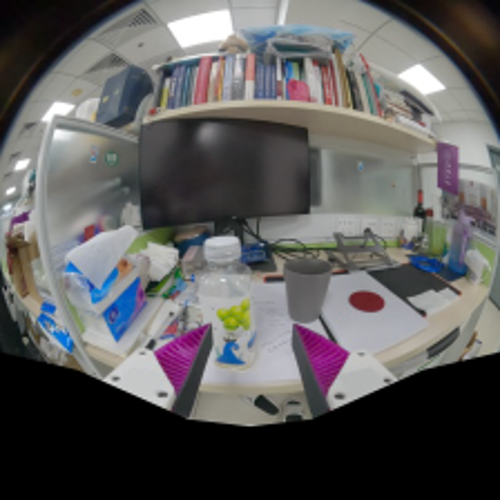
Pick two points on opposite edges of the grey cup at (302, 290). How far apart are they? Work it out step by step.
Real size ≈ 6.6 cm
Edge pixels: (286, 290), (327, 290)
Apparent size = 327 - 286 = 41 px
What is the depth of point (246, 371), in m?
0.23
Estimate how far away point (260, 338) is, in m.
0.30
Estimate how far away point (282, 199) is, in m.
0.60
